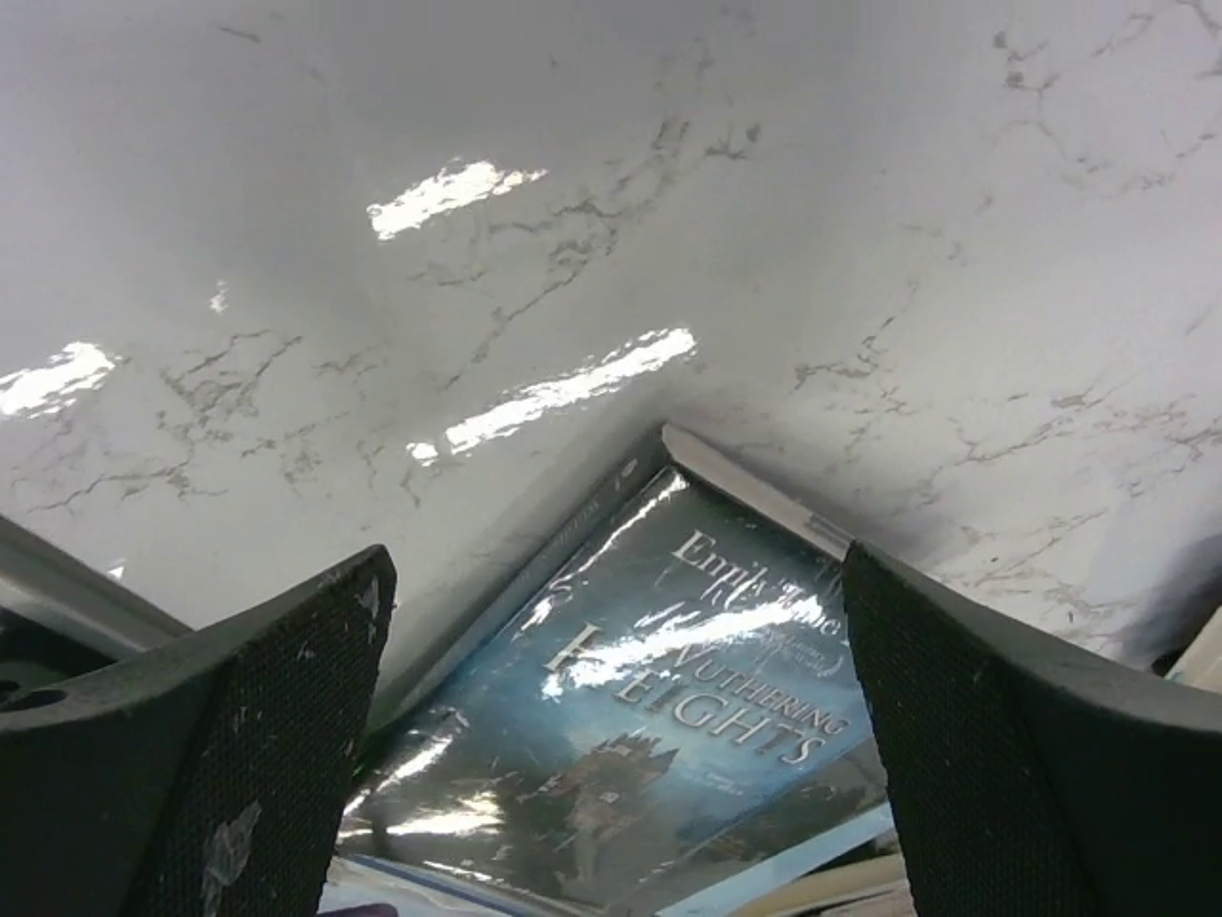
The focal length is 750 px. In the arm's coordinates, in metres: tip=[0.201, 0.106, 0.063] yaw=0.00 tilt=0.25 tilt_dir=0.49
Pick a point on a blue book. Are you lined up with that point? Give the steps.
Blue book: pixel (659, 725)
Going straight down, the gripper lands at: (566, 384)
Error right in the picture ≈ 0.020 m
Error up in the picture ≈ -0.125 m
Picture right, in the arm's axes = (cos(yaw), sin(yaw)) = (cos(0.00), sin(0.00)) = (1.000, 0.000)
Picture up, in the arm's axes = (-sin(yaw), cos(yaw)) = (0.000, 1.000)
Move = error right × picture right + error up × picture up = 0.020 × (1.000, 0.000) + (-0.125) × (0.000, 1.000) = (0.020, -0.125) m
Goal = tip + move = (0.201, 0.106) + (0.020, -0.125) = (0.221, -0.019) m
Length of the move = √(0.020² + (-0.125)²) = 0.127 m
Lined up (within 0.02 m)? 0.127 ≥ 0.02, so no
